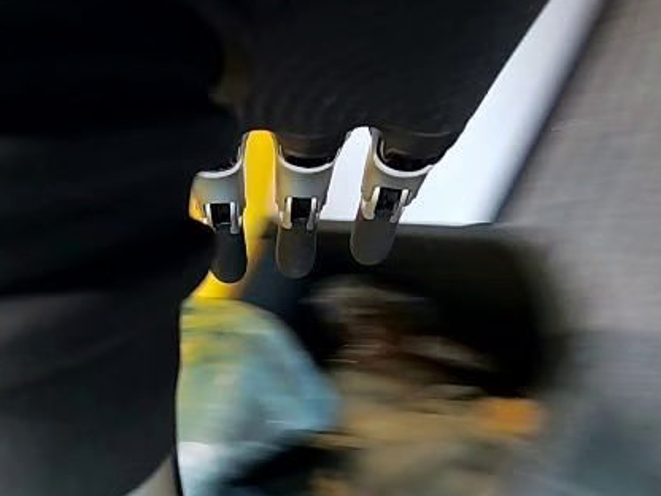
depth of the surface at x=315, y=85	0.08 m
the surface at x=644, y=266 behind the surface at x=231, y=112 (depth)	0.55 m
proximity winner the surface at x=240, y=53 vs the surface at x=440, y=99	the surface at x=240, y=53
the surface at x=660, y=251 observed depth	0.61 m
